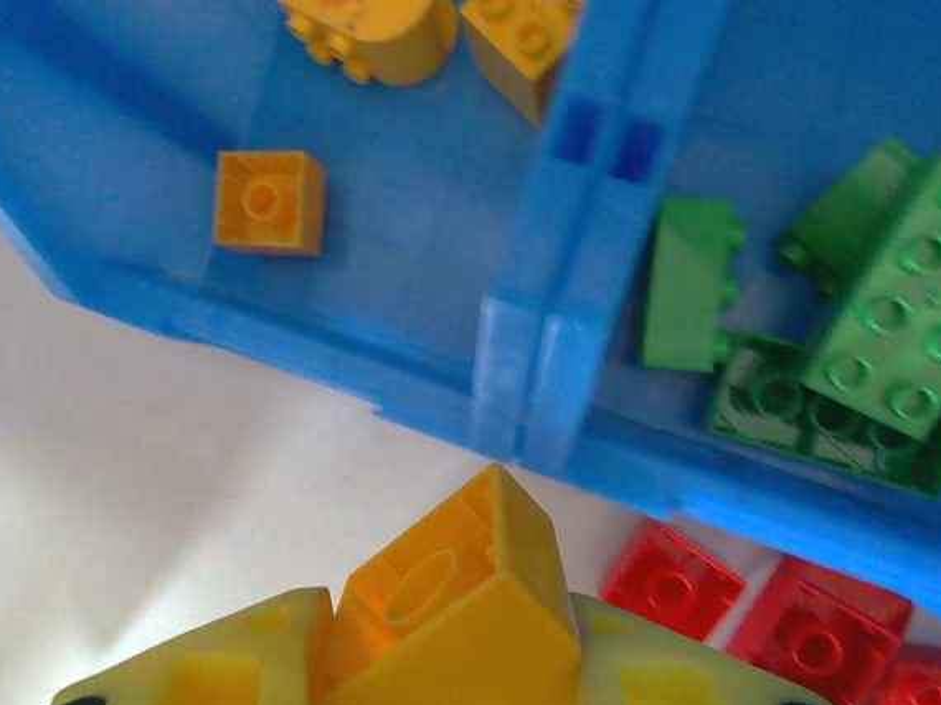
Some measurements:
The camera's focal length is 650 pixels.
(1) To place the green brick at x=697, y=231 at the yellow brick at x=453, y=661, which direction across the image would it travel, left or right?
Solution: Left.
(2) Which way, left or right, should the yellow brick at x=453, y=661 be dragged across the image to reach the blue tray at x=811, y=78?
Solution: Right.
(3) From the blue tray at x=811, y=78, which vertical direction in the image leads to the green brick at x=697, y=231? Say up or down.
Solution: Down.
(4) quick one: in the image, would the yellow brick at x=453, y=661 go down or up to get to the blue tray at x=811, y=78?
Solution: Up.
(5) Can you confirm whether the green brick at x=697, y=231 is narrower than 56 mm? Write 1 for yes and 0 for no.
Solution: 1
(6) Relative to where the yellow brick at x=453, y=661 is, is the green brick at x=697, y=231 farther from the lens or closer to it?
Solution: Farther.
